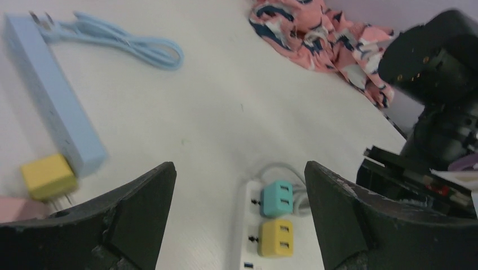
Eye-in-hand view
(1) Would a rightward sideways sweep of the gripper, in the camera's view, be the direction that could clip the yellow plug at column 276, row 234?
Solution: yes
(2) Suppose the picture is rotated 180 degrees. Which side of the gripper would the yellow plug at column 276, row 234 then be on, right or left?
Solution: left
